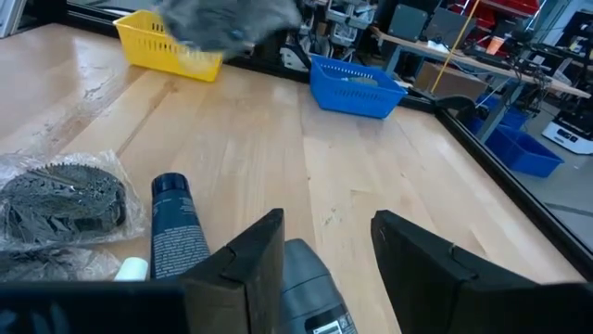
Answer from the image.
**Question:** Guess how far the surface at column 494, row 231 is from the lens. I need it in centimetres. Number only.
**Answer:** 35.3

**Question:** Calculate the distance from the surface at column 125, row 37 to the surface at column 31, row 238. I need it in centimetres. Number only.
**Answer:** 33.0

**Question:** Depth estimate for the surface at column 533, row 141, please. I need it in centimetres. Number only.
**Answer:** 264.7

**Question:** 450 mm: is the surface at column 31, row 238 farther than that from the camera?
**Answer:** No

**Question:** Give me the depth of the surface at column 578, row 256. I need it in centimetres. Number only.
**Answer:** 33.7

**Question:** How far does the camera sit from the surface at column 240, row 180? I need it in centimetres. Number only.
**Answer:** 30.6

